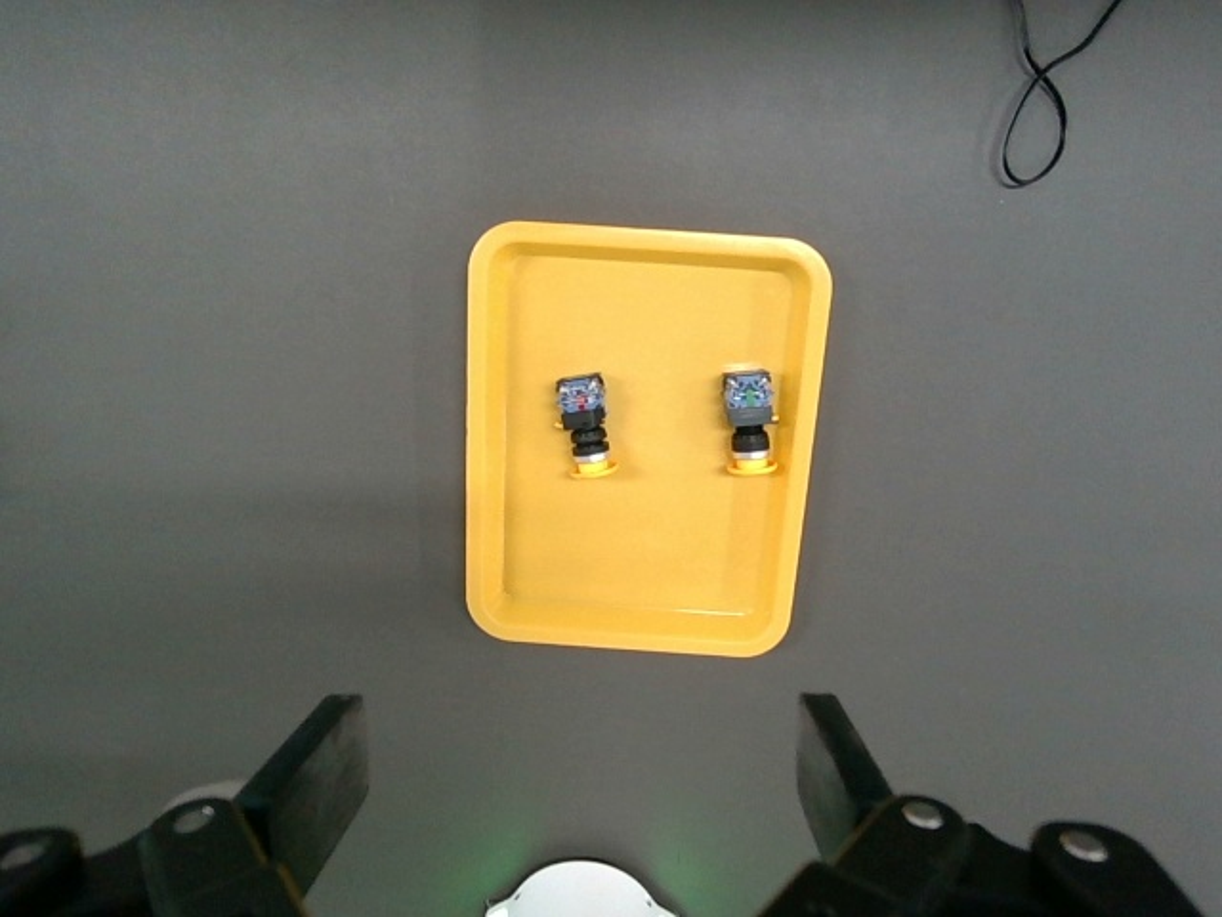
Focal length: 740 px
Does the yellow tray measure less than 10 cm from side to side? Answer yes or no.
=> No
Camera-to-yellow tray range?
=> 61.9 cm
